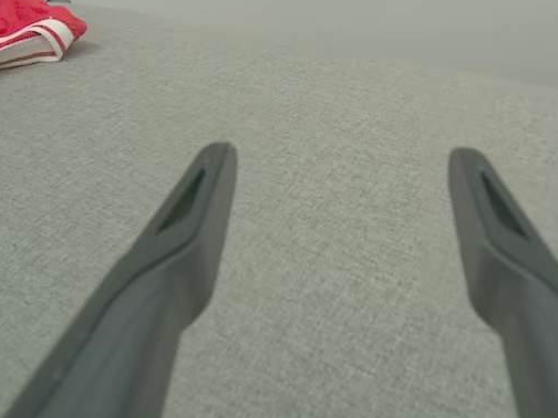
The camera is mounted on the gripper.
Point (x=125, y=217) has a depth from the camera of 9.9 inches.
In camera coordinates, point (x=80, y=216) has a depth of 10.1 inches.
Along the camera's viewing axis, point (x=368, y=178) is 9.8 inches out.
